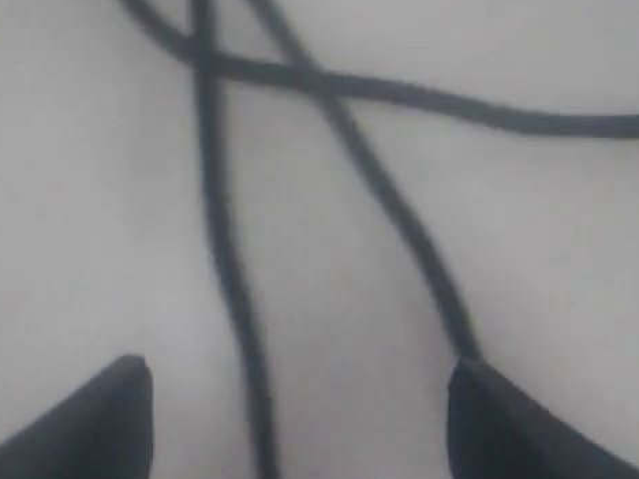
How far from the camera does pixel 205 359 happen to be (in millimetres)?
187

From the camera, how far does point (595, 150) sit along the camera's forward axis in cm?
20.1

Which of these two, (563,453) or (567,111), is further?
(567,111)

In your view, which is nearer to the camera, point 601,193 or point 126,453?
point 126,453

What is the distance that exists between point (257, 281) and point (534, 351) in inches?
3.17

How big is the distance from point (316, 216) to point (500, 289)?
57 mm

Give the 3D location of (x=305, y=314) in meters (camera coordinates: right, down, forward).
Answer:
(-0.004, 0.021, 0.190)

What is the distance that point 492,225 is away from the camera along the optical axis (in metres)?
0.196

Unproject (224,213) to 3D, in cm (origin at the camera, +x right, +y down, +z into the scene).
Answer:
(-2.8, -0.8, 19.5)

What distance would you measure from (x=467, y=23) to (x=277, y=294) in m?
0.101

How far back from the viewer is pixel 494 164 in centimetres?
19.9

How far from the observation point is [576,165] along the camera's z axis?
20.0 centimetres

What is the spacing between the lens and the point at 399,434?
18.6 centimetres

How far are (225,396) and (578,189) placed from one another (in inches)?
4.63

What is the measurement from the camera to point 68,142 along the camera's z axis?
0.650 feet

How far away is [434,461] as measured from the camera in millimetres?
185

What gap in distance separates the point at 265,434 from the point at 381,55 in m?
0.116

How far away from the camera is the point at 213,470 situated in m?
0.182

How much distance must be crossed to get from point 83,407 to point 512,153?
14.8 cm

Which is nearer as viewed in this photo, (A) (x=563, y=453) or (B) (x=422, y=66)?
(A) (x=563, y=453)

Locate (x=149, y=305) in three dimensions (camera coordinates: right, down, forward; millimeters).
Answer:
(-48, 19, 190)
